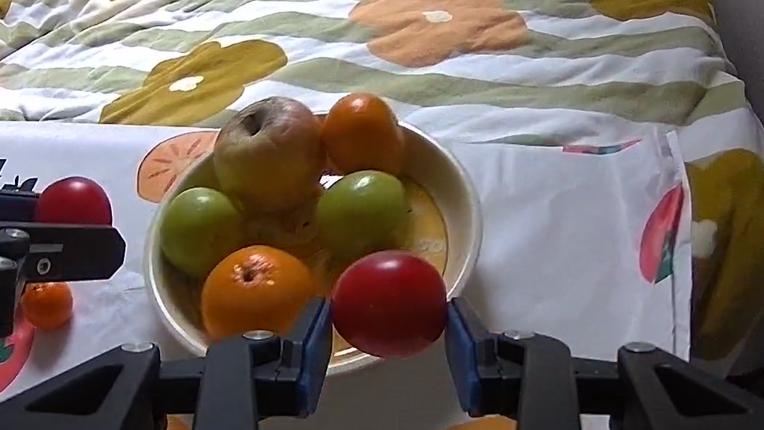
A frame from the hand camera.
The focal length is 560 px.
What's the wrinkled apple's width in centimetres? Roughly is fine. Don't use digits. seven centimetres
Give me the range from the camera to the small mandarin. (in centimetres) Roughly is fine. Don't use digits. thirty centimetres
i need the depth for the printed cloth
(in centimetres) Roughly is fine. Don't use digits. thirty-five centimetres
